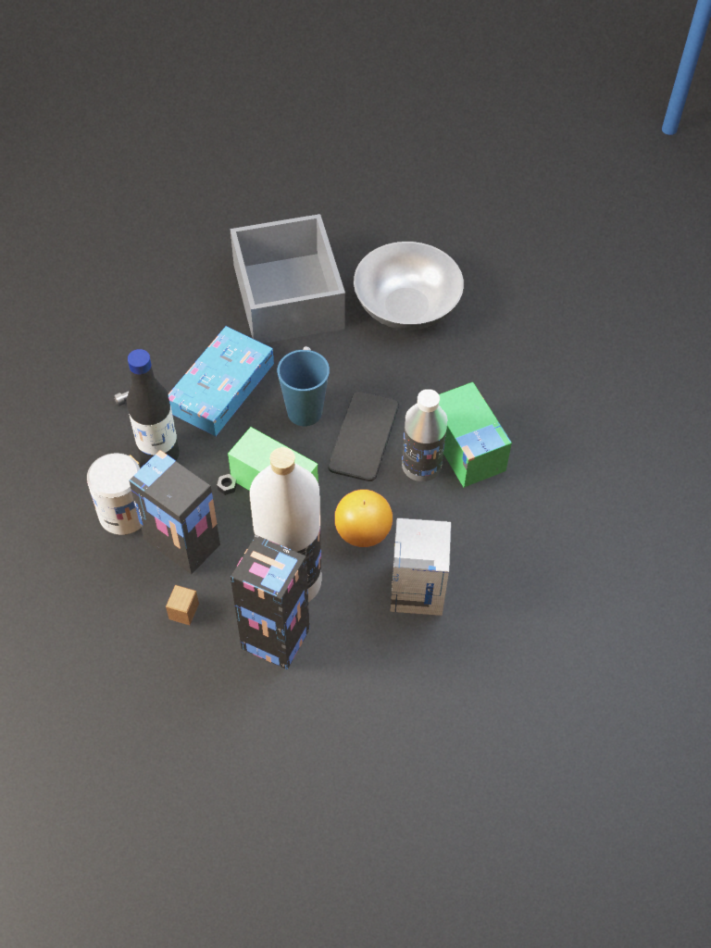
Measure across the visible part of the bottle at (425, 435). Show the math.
Actual size ≈ 5.7 cm
Edges: (405, 434), (444, 437)
Size in pixels = √((444 - 405)² + (437 - 434)²) = 39 px
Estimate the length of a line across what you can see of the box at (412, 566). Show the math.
Actual size ≈ 7.3 cm
Edges: (393, 565), (448, 568)
Size in pixels = √((448 - 393)² + (568 - 565)²) = 55 px
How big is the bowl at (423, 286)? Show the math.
Actual size ≈ 17.8 cm
Edges: (354, 286), (463, 286)
Size in pixels = 463 - 354 = 109 px
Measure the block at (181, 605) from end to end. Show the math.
Actual size ≈ 4.9 cm
Edges: (176, 621), (187, 589)
Size in pixels = √((187 - 176)² + (621 - 589)²) = 34 px
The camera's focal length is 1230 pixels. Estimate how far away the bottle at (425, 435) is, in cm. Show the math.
Distance = focal length · actual size / size in pixels = 1230 · 5.7 / 39 = 179.8 cm
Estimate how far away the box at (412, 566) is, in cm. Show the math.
Distance = focal length · actual size / size in pixels = 1230 · 7.3 / 55 = 163.3 cm
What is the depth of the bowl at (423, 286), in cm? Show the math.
Distance = focal length · actual size / size in pixels = 1230 · 17.8 / 109 = 200.9 cm
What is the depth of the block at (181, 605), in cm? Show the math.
Distance = focal length · actual size / size in pixels = 1230 · 4.9 / 34 = 177.3 cm
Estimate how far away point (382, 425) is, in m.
1.886
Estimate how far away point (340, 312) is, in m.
1.964
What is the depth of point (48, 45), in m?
2.382
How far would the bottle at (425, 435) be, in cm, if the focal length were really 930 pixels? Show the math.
Distance = focal length · actual size / size in pixels = 930 · 5.7 / 39 = 135.9 cm
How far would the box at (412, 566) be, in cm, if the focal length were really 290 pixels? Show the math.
Distance = focal length · actual size / size in pixels = 290 · 7.3 / 55 = 38.5 cm
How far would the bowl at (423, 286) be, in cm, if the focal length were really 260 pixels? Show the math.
Distance = focal length · actual size / size in pixels = 260 · 17.8 / 109 = 42.5 cm
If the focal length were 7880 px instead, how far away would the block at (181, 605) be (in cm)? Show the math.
Distance = focal length · actual size / size in pixels = 7880 · 4.9 / 34 = 1135.6 cm
